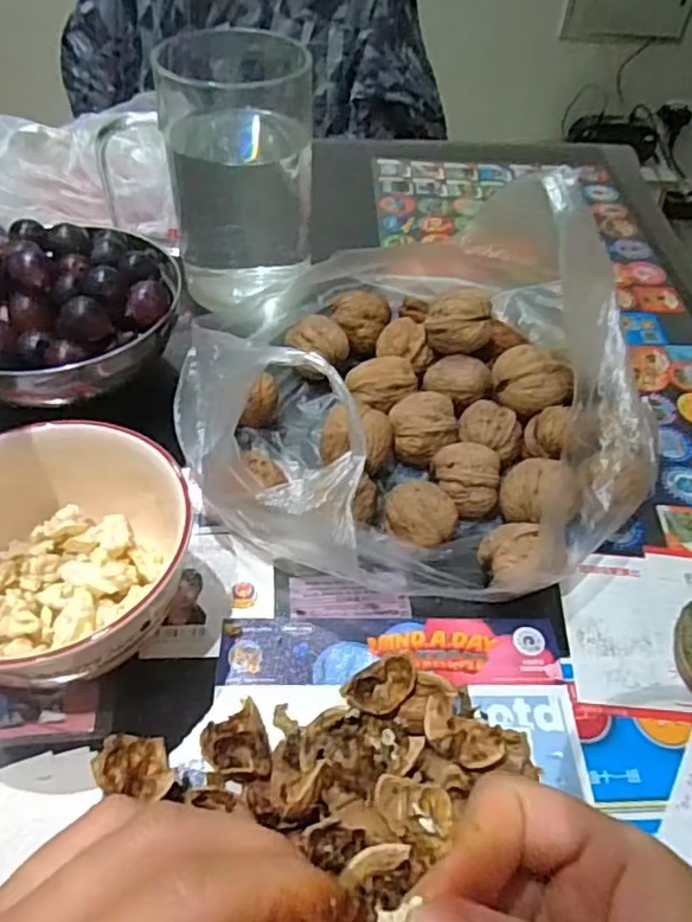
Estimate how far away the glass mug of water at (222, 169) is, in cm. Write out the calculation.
Opposite edges: (228, 28), (228, 311)
Physical size ~ 17.9 cm
Apparent size = 311 - 28 = 283 px
Focal length ~ 670 px
Depth = focal length * physical size / apparent size = 670 * 17.9 / 283 = 42.4 cm
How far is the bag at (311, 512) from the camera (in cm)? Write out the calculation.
Opposite edges: (189, 468), (616, 289)
Physical size ~ 24.0 cm
Apparent size = sqrt((616 - 189)**2 + (468 - 289)**2) = 463 px
Depth = focal length * physical size / apparent size = 670 * 24.0 / 463 = 34.7 cm
